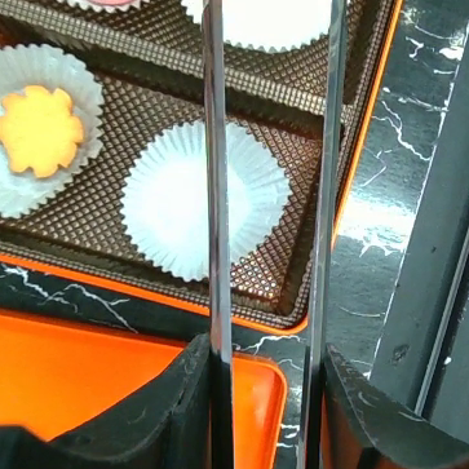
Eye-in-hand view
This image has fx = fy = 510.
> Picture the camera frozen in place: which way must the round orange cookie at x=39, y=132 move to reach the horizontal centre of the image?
right
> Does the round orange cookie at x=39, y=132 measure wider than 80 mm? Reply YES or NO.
NO
